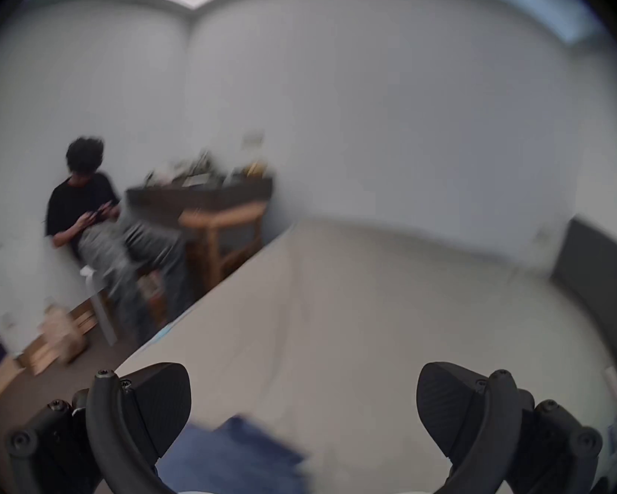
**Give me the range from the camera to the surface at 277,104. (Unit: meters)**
1.201 m

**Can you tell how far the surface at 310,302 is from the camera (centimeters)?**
61.6 cm

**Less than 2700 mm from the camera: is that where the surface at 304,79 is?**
yes

